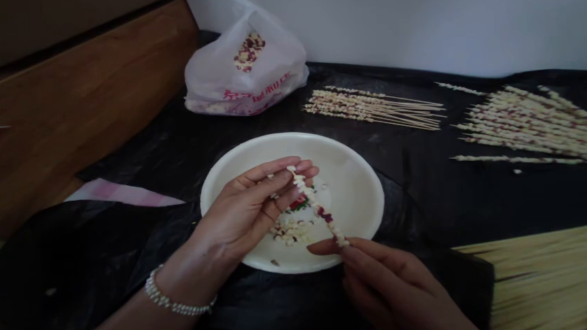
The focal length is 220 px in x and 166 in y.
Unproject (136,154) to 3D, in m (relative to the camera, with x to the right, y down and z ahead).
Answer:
(-0.280, -0.024, 0.378)

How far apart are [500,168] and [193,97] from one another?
0.53 meters

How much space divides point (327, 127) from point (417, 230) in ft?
0.79

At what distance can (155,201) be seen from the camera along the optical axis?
33.2cm

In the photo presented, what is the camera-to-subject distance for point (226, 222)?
0.20 m

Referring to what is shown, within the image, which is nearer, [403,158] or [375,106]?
[403,158]

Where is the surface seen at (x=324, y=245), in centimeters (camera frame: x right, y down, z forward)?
(2.7, 9.5, 22.2)

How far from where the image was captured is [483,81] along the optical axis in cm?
45.6

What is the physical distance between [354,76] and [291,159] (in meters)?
0.38

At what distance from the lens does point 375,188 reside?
27.6 cm

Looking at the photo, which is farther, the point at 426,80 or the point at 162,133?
the point at 426,80

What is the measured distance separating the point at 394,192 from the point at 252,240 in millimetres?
216

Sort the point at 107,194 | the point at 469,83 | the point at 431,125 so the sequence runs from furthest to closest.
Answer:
the point at 469,83 > the point at 431,125 > the point at 107,194

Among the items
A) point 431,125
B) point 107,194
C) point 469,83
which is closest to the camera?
point 107,194

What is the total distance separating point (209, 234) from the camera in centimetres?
19.8

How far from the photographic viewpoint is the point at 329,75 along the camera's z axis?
1.578ft

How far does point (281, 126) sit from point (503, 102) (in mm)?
418

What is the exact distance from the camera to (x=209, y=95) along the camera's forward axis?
35.4cm

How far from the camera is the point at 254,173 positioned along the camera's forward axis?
0.813 feet

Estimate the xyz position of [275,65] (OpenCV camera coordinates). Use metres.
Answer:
(-0.027, -0.197, 0.297)

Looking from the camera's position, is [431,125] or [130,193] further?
[431,125]

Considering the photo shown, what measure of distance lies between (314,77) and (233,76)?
24.5cm

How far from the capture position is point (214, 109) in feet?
1.31
